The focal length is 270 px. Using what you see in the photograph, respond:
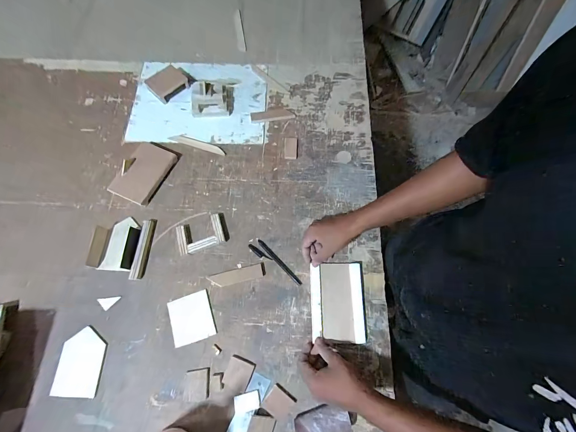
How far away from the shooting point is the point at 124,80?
751 millimetres

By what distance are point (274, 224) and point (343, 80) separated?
1.540 feet

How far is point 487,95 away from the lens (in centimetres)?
164.6

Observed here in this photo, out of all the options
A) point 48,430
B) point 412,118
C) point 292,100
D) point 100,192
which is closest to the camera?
point 48,430

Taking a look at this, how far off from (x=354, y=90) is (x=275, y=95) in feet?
0.728

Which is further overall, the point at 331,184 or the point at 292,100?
the point at 292,100

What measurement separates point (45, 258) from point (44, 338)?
169 millimetres

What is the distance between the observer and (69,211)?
62.3 centimetres

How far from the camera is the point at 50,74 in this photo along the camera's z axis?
0.738 meters

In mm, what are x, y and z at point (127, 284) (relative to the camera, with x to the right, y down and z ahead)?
(-346, 148, 572)

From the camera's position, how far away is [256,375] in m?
0.524

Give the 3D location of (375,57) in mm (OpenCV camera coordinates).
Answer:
(552, -1000, 1680)

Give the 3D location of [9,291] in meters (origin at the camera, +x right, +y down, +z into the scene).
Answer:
(-0.589, 0.160, 0.562)

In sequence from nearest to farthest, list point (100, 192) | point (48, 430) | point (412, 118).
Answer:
point (48, 430), point (100, 192), point (412, 118)

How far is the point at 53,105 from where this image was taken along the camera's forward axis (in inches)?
28.10

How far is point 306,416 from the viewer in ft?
1.578

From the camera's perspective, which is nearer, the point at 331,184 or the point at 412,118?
the point at 331,184

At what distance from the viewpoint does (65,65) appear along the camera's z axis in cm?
75.2

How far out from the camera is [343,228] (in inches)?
20.62

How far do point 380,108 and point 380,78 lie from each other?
21.8 cm

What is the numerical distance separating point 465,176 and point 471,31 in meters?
1.791

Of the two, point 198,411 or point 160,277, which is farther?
point 160,277

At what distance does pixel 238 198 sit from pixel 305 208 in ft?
0.539
